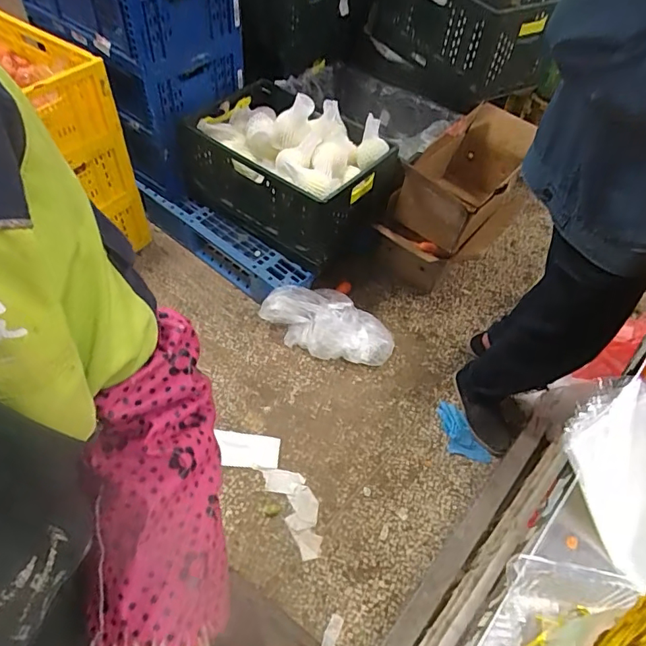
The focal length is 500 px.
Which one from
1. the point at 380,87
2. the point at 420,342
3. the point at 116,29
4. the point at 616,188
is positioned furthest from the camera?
the point at 380,87

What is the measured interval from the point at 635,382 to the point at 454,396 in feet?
3.240

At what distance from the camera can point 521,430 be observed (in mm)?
1390

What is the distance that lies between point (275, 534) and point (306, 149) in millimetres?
1055

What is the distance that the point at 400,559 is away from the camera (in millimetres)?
1253

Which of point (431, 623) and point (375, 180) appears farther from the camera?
point (375, 180)

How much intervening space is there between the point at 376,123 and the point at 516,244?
74.2 centimetres

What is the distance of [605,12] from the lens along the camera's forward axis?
60.6cm

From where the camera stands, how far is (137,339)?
317 millimetres

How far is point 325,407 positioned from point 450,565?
0.532 m

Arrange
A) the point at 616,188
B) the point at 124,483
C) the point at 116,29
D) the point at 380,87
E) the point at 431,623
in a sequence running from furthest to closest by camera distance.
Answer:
the point at 380,87
the point at 116,29
the point at 431,623
the point at 616,188
the point at 124,483

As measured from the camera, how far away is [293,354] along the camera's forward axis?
5.198 ft

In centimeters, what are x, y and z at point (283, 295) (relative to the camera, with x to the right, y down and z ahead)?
(-12.1, -8.3, 150.6)

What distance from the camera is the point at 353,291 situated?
1.766 metres

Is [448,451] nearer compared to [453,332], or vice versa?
[448,451]

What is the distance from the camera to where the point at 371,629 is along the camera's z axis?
1157 mm

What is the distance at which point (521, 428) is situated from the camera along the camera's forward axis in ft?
4.570

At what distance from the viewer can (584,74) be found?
687 millimetres

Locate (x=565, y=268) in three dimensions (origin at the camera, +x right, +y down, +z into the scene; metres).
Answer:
(0.465, -0.104, 0.955)

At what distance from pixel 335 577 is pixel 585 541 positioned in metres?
0.877

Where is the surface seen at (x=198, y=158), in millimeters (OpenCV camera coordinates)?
(-396, -521, 1575)

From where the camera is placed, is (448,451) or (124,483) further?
(448,451)

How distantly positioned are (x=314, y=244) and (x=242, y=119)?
50.5 centimetres
